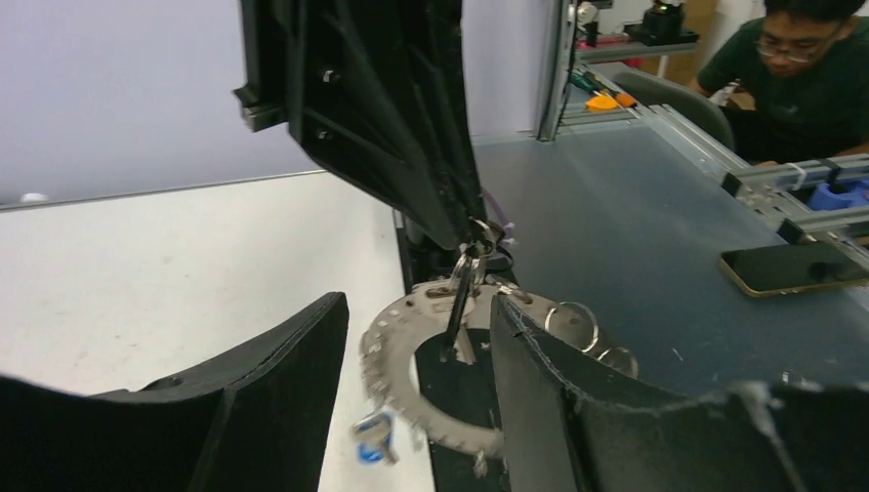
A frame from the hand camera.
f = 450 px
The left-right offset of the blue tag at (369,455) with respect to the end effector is 5.1 cm left.
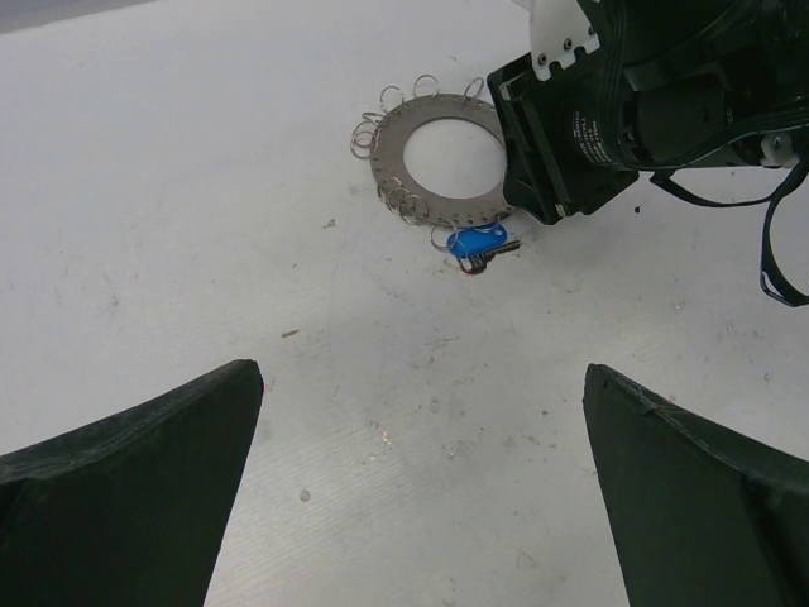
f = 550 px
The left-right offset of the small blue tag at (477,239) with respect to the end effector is 3.2 cm right.
